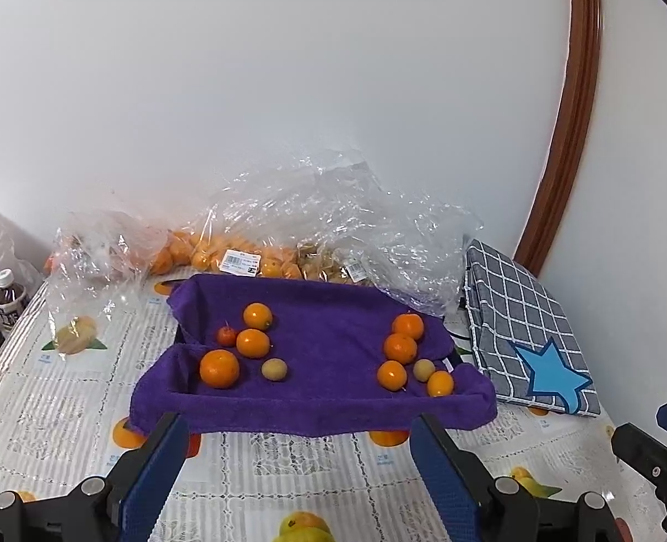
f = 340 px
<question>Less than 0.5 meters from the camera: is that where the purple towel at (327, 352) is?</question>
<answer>yes</answer>
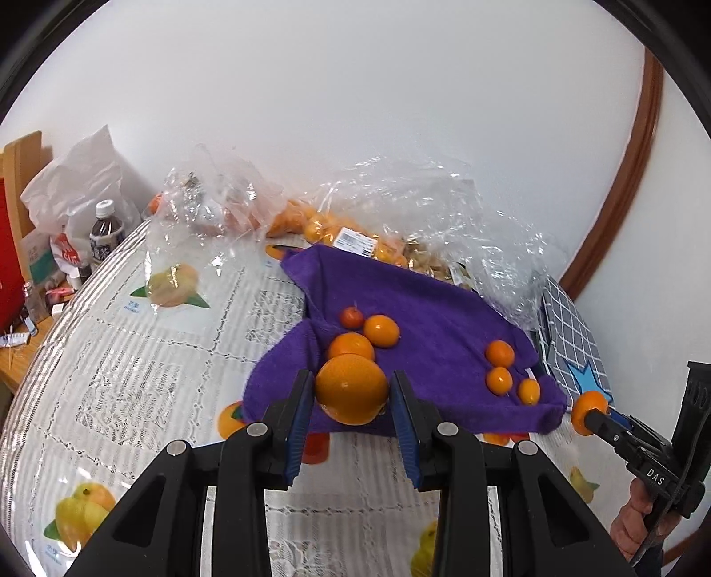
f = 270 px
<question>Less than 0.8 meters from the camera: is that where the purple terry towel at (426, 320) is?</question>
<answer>yes</answer>
